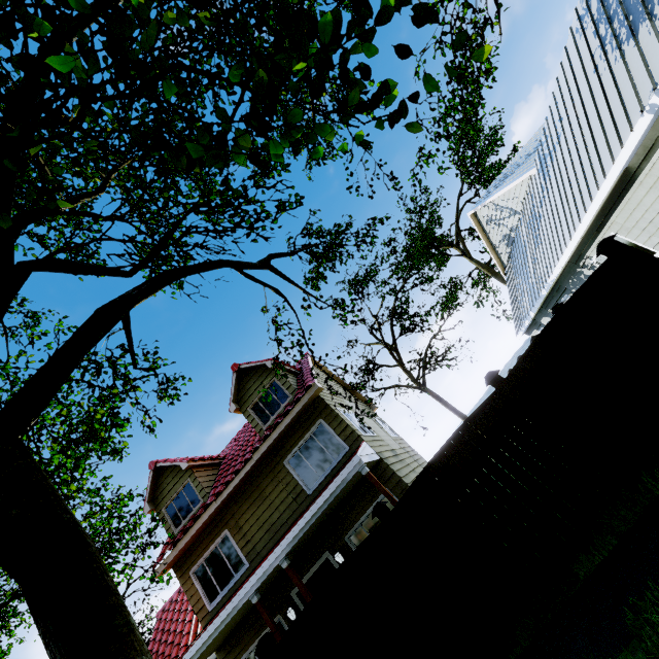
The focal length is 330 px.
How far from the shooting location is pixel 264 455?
37.4 ft

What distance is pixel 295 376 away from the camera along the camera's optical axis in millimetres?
13641

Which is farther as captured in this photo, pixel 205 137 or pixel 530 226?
pixel 530 226

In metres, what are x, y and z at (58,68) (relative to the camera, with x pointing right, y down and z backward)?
(-1.70, -1.64, -2.06)

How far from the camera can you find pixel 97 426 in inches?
297

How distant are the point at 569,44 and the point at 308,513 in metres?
15.0

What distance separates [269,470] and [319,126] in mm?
11187

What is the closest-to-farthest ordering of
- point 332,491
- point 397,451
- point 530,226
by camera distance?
point 332,491 → point 397,451 → point 530,226

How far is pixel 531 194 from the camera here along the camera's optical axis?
48.7 feet

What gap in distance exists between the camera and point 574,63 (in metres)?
9.41

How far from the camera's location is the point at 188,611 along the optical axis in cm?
1319

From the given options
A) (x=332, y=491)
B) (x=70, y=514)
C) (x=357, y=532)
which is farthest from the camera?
(x=357, y=532)

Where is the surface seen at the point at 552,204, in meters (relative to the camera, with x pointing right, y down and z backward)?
(8.37, -4.70, -12.38)

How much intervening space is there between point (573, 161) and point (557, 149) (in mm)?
1521

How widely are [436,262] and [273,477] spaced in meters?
28.3

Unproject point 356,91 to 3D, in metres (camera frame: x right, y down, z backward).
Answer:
(0.21, -1.84, -2.54)

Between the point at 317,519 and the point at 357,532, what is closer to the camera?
the point at 317,519

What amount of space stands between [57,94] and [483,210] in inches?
812

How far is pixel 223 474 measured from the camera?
12.3m

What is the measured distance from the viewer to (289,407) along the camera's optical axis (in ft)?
37.2

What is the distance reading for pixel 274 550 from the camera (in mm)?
8570

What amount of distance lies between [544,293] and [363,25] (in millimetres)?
15824

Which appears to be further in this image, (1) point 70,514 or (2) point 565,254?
(2) point 565,254
